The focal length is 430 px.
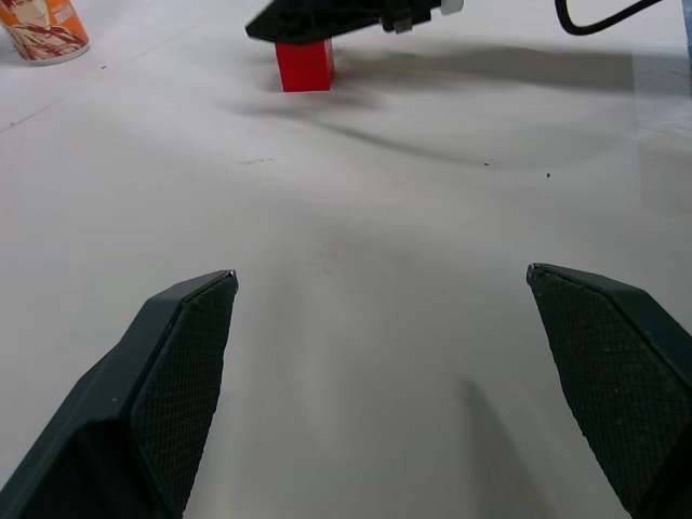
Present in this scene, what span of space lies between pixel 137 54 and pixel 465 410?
37.1 centimetres

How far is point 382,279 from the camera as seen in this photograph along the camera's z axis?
161 mm

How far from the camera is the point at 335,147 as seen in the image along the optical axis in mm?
223

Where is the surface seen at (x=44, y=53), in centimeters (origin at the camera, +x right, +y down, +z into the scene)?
(-24.0, -16.6, 33.5)

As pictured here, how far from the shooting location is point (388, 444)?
119mm

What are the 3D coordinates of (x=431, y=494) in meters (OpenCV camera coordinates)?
(0.022, 0.060, 0.109)

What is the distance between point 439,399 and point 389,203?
0.305 feet

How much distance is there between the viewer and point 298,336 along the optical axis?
0.478ft

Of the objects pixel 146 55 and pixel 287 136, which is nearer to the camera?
pixel 287 136

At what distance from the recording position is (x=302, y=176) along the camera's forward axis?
0.209 m

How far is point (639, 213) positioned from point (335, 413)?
14.7 centimetres

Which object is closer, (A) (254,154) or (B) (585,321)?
(B) (585,321)

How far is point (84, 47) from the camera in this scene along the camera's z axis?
35.6cm

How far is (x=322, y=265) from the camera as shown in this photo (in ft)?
0.553

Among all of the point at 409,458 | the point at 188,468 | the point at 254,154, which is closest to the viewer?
the point at 188,468

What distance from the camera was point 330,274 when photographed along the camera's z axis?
16.5 centimetres

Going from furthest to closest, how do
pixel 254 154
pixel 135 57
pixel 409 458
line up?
pixel 135 57 > pixel 254 154 > pixel 409 458

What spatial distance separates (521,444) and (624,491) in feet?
0.156

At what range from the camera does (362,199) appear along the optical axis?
7.63 inches

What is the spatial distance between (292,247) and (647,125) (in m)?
0.189

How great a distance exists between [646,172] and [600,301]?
15.5 cm

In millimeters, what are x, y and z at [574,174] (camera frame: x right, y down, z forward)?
(104, -40, 193)

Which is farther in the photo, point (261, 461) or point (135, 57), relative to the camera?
point (135, 57)
